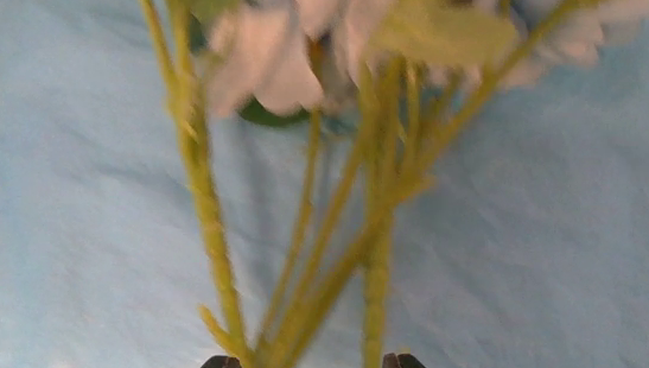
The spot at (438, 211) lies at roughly 15 cm from the camera.
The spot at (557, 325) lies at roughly 14 cm from the camera.
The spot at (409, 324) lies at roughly 14 cm from the camera.
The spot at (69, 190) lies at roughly 17 cm from the camera.
